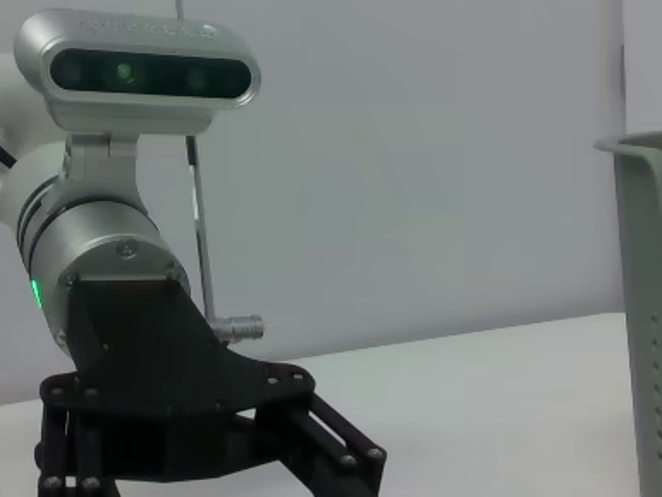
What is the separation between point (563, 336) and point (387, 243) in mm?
161

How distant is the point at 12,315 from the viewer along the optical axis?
83.9 centimetres

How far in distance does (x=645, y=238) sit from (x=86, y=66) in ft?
0.81

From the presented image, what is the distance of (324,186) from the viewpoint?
87.8cm

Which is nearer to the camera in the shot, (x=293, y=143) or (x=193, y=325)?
(x=193, y=325)

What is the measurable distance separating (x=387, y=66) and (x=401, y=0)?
55 mm

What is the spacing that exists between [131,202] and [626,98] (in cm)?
56.9

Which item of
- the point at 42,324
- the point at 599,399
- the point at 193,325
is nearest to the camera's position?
the point at 193,325

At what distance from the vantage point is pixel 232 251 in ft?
2.86

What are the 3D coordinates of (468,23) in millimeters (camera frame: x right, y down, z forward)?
(115, -189, 878)

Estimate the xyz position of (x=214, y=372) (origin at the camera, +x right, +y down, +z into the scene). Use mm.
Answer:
(-41, 43, 363)

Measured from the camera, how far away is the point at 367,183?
2.905 ft

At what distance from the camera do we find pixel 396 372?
820 mm

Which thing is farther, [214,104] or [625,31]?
[625,31]

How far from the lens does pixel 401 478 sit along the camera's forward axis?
0.63 metres

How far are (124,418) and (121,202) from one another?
0.538 feet

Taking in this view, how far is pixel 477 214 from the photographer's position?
2.999ft

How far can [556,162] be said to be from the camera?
0.92 meters

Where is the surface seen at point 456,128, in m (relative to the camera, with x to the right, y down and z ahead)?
(0.107, -0.103, 0.894)

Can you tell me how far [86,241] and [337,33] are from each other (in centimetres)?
46.9

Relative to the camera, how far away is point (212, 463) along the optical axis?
34.7 cm

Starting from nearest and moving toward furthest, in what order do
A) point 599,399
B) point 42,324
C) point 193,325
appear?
point 193,325, point 599,399, point 42,324
